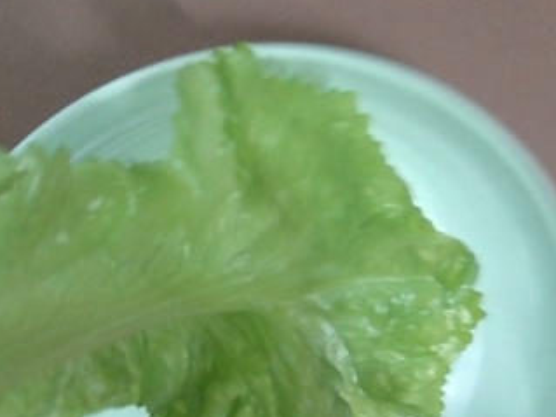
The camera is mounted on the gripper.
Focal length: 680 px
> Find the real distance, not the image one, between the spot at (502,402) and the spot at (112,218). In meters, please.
Approximately 0.137 m.
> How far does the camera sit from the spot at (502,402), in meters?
I'd say 0.214 m.
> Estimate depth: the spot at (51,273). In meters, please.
It's about 0.169 m away.
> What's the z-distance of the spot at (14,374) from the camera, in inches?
Looks like 6.6 in.
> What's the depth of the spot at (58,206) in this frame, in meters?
That's 0.171 m.
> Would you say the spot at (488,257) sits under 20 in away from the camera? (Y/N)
Y.
